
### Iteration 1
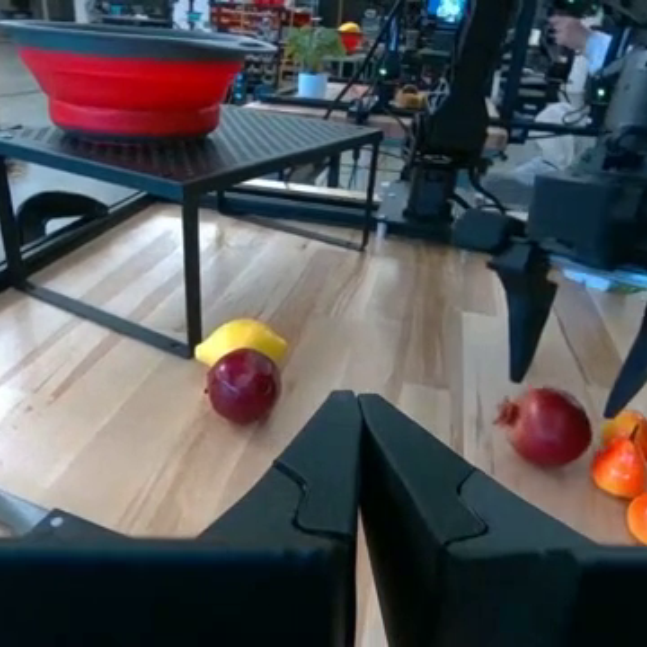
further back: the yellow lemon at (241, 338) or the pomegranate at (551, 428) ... The yellow lemon

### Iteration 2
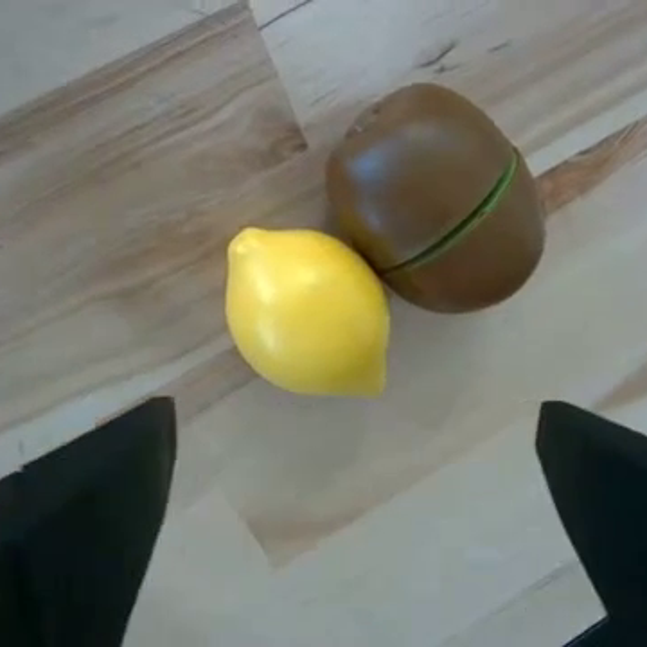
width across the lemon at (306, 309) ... 4.3 centimeters
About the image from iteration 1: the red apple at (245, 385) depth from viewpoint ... 36.5 centimeters
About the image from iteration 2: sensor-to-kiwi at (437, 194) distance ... 14.5 centimeters
